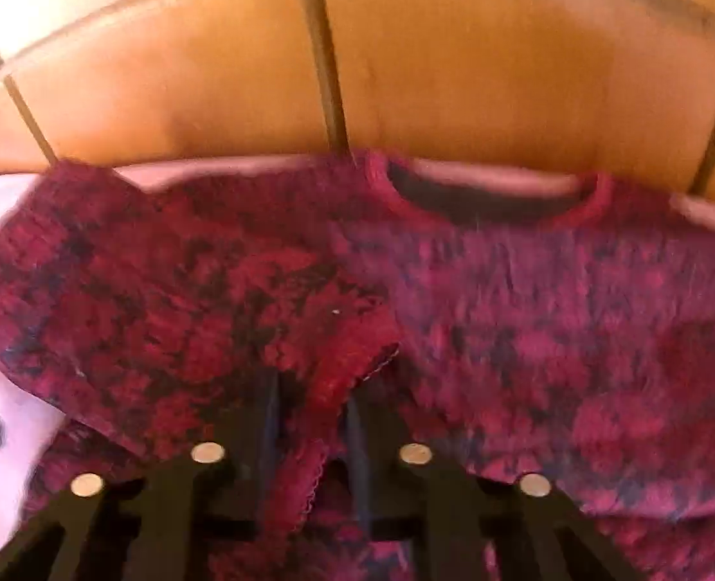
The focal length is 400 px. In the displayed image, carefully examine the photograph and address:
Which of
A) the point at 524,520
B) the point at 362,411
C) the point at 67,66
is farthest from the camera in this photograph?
the point at 67,66

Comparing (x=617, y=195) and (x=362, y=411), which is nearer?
(x=362, y=411)

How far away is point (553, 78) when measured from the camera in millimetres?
252

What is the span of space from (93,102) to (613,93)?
19.19 inches

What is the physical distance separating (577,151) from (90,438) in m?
0.41

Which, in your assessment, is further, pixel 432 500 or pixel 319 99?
pixel 319 99

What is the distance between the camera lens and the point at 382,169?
25.3 centimetres

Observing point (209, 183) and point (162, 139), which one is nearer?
point (209, 183)

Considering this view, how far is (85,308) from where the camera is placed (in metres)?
0.16

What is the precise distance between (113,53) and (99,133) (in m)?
0.11

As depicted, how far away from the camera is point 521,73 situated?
25.6 cm

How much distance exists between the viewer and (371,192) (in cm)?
24.1

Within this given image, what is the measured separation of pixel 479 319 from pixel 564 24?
233 mm

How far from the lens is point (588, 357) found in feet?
0.51

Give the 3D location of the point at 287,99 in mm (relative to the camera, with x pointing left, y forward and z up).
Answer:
(56, 306, 162)

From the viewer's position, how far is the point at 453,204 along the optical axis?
0.24m

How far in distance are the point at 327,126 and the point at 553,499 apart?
0.33m

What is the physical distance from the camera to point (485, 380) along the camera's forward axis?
15.2cm

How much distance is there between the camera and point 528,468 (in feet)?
0.43

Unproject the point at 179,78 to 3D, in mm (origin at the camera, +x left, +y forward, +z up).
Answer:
(152, 290, 190)

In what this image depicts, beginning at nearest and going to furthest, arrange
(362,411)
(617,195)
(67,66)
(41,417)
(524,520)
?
(524,520), (362,411), (41,417), (617,195), (67,66)

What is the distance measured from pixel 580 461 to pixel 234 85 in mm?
352

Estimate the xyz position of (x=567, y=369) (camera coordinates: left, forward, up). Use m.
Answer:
(-0.092, 0.154, -0.034)
